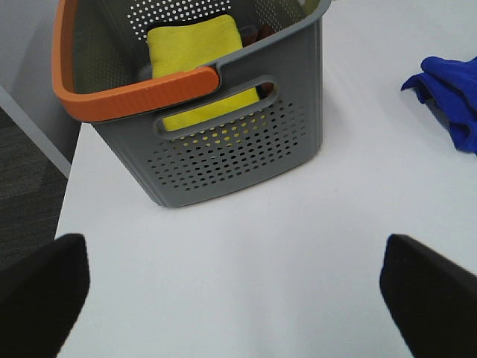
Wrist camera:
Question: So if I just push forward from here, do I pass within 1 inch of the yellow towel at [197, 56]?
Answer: no

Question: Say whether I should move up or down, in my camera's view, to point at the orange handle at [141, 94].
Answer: Up, in the image.

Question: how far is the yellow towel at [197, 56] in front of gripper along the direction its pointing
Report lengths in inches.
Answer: 17.3 inches in the pointing direction.

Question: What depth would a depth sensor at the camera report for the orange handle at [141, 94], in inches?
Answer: It's roughly 11.4 inches from the lens.

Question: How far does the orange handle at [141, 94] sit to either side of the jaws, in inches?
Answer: 2.8 inches to the left, more or less.

